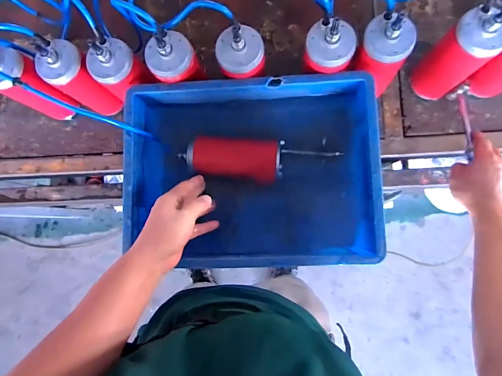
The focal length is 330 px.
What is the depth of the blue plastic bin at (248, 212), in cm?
57.2
